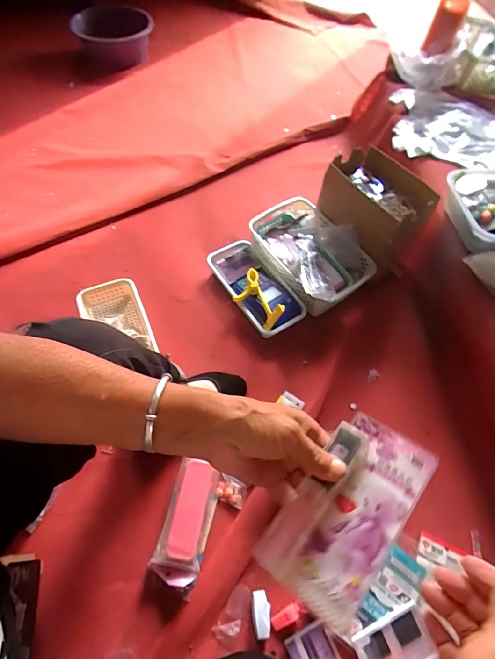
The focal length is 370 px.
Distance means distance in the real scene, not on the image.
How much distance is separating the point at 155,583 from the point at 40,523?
8.94 inches

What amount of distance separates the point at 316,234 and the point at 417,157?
380mm

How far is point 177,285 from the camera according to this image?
91.5 centimetres

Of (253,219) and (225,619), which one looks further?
(253,219)

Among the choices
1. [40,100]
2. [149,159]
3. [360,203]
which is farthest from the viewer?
[40,100]

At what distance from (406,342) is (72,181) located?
101.0 cm

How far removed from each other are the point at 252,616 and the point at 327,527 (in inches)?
17.91

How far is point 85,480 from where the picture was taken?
2.254ft

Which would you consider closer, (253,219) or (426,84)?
(253,219)

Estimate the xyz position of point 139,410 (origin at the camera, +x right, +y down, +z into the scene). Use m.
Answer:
(-0.082, 0.062, 0.279)

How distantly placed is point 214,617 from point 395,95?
4.686 ft

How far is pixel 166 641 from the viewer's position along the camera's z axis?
582mm

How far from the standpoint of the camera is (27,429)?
0.283 metres

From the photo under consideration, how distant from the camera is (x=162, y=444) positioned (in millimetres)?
285

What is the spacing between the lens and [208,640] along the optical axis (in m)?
0.592

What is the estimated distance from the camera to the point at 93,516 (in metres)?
0.659

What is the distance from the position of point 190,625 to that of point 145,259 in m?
0.762

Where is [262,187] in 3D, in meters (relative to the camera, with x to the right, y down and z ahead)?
(0.049, -0.456, 1.178)

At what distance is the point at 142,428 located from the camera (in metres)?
0.284

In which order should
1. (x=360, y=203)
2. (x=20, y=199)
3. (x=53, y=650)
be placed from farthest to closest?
(x=20, y=199) > (x=360, y=203) > (x=53, y=650)

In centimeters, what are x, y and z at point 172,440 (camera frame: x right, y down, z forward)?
(-5.7, 8.5, 28.3)

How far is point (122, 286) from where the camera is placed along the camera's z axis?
867 millimetres
